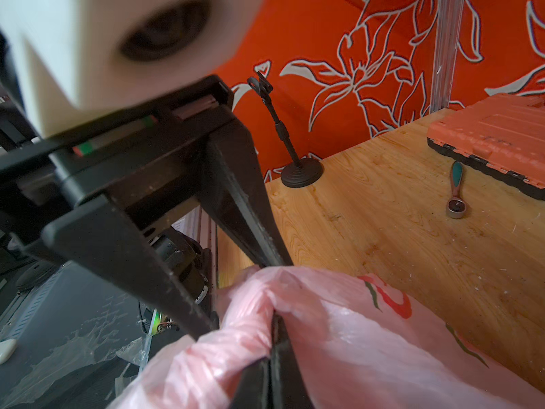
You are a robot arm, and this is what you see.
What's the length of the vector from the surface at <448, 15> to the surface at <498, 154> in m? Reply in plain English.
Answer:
Straight-line distance, the surface at <448, 15> to the surface at <498, 154>: 0.404 metres.
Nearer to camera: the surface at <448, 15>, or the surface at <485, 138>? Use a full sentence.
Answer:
Comparing how far the surface at <448, 15> and the surface at <485, 138> are from the camera, the nearer is the surface at <485, 138>.
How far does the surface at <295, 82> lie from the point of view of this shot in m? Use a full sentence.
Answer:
Relative to the camera, the surface at <295, 82> sits at a depth of 0.591 metres.
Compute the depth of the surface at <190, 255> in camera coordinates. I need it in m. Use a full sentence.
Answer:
From the viewpoint of this photo, the surface at <190, 255> is 0.383 metres away.
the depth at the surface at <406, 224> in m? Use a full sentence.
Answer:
Along the camera's viewing axis, the surface at <406, 224> is 0.414 metres out.
